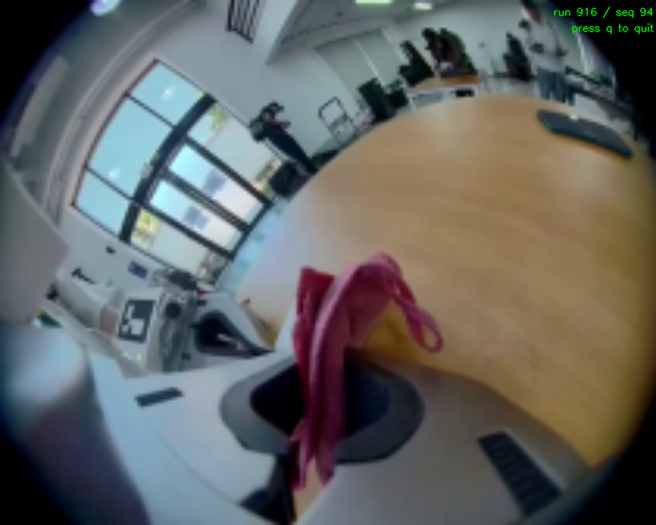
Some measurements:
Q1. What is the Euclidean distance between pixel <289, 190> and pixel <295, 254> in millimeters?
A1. 3241

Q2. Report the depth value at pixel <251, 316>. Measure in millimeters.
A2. 136

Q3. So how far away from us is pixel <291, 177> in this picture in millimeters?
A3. 2912

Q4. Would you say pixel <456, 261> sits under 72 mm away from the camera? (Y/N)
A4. N.

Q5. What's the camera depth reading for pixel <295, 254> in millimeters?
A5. 281

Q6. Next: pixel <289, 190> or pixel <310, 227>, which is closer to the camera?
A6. pixel <310, 227>

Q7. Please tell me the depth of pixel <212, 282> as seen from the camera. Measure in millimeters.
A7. 3434

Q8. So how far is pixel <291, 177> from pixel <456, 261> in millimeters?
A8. 3458

